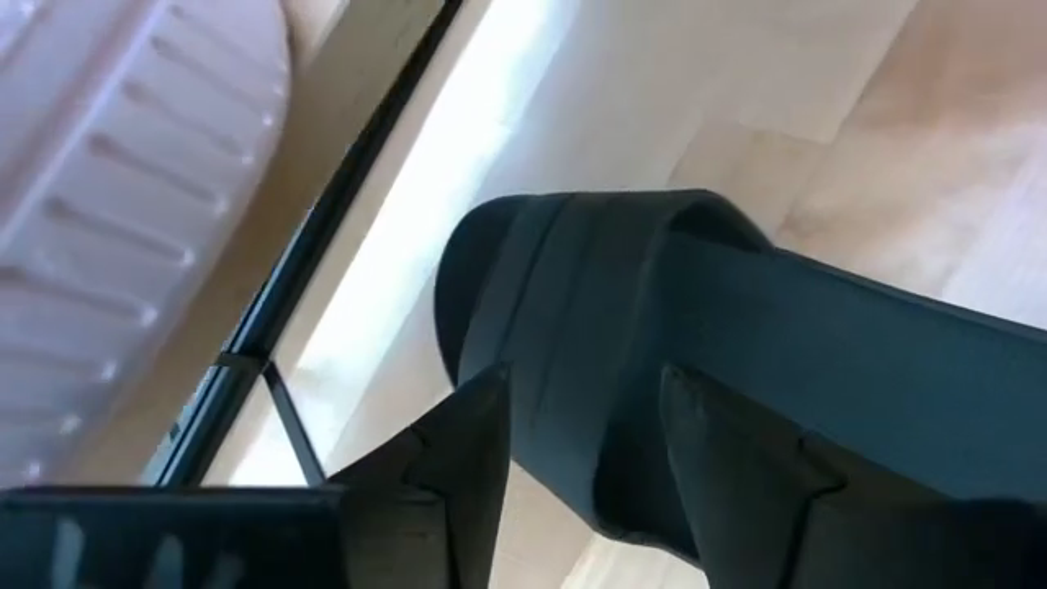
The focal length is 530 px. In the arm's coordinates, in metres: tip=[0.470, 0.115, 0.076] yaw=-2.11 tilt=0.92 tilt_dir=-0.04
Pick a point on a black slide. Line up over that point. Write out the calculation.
Black slide: at (699, 337)
Where the gripper would land: (624, 413)
Offset right in the picture ~ 0.012 m
Offset up in the picture ~ 0.026 m
Picture right, in the arm's axes = (cos(yaw), sin(yaw)) = (cos(-2.11), sin(-2.11)) = (-0.513, -0.858)
Picture up, in the arm's axes = (-sin(yaw), cos(yaw)) = (0.858, -0.513)
Move = offset right * picture right + offset up * picture up = 0.012 * (-0.513, -0.858) + 0.026 * (0.858, -0.513) = (0.016, -0.024) m
Target = tip + move = (0.470, 0.115) + (0.016, -0.024) = (0.486, 0.091) m
Length of the move = sqrt(0.016**2 + (-0.024)**2) = 0.029 m
Lined up already (within 0.02 m)? 0.029 >= 0.02, so no
